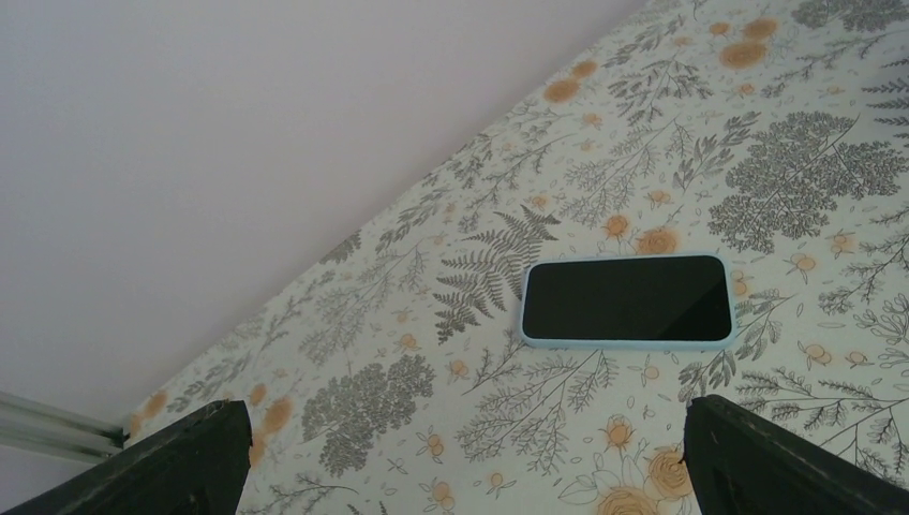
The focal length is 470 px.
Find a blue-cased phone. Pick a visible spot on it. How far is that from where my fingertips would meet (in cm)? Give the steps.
Where the fingertips would meet: at (465, 424), depth ≈ 9.5 cm
Blue-cased phone: at (627, 299), depth ≈ 34.7 cm
Ahead = object depth - fingertip depth = 34.7 - 9.5 = 25.2 cm
Right of the fingertips ≈ 12.6 cm
Down from the fingertips ≈ -0.2 cm
Straight-line distance = √(ahead² + right² + down²) = √(25.2² + 12.6² + (-0.2)²) = 28.2 cm
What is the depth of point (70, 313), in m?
0.430
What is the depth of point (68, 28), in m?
0.322
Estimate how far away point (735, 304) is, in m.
0.327
